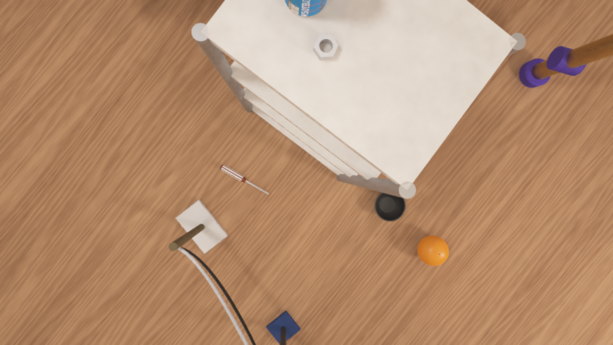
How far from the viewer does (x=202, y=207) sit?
3.166 ft

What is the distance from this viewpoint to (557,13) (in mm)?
1027

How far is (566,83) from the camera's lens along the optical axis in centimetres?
103.2

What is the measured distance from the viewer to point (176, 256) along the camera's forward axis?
0.978m

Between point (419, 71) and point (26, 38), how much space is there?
1042 millimetres

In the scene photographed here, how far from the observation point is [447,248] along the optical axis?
956 mm

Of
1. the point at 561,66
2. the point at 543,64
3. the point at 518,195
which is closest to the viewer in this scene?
the point at 561,66

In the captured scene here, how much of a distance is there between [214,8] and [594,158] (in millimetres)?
1163

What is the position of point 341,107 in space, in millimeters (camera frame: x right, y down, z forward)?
(43, -79, 439)

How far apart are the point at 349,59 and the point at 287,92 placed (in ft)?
0.284

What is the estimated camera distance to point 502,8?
101.8 centimetres

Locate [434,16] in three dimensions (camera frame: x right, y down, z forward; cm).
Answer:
(15.9, -19.3, 44.4)

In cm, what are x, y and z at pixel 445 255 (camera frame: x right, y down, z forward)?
(36.8, 22.0, 94.7)

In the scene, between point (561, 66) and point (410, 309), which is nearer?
point (561, 66)

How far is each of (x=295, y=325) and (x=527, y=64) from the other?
0.964m

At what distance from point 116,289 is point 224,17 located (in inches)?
33.37

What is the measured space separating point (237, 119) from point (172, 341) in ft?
2.082

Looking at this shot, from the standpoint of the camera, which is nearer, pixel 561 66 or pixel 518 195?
pixel 561 66

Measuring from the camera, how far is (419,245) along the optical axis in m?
0.978

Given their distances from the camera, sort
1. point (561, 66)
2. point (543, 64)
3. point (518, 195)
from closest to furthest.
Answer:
point (561, 66) < point (543, 64) < point (518, 195)

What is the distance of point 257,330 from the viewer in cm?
99.3

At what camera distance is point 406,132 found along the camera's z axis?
444 millimetres
